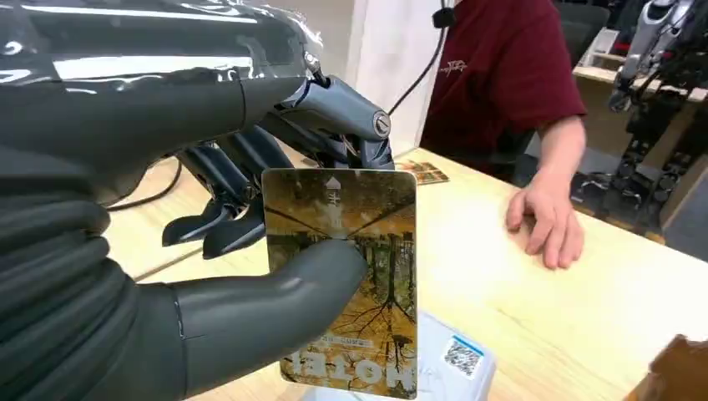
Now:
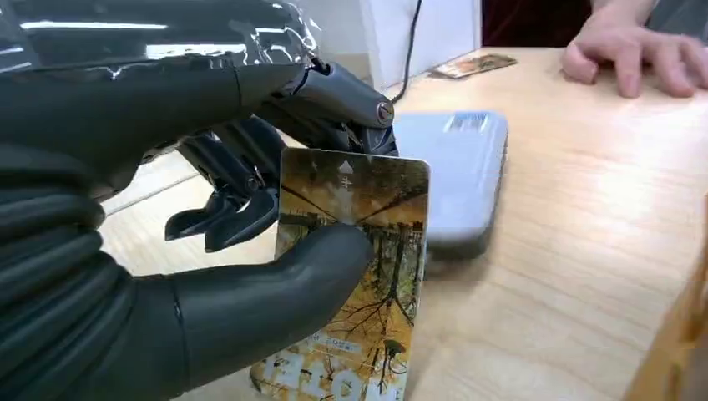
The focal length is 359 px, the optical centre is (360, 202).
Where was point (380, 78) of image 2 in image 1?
hidden
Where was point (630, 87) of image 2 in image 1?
[527, 244]
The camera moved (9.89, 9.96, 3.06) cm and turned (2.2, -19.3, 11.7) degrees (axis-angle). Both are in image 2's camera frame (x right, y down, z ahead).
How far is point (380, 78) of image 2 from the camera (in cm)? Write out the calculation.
In image 1: hidden, so can't triangulate
Depth ~ 40.8 cm
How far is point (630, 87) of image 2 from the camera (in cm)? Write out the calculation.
In image 1: (527, 244)
Lens distortion: small
With the camera's turn undone = (527, 244) rotated by (-2.2, 19.3, -11.7) degrees = (719, 212)
Parallax in y = 212 - 87 = 125 px
Pixels from centre = 212 - 202 = 10 px
Depth = (focal length * move down - pixels from centre * move ahead) / parallax = (359 * 9.96 - 10 * 3.06) / 125 = (3575.64 - 30.6) / 125 = 3545.04 / 125 = 28.4 cm
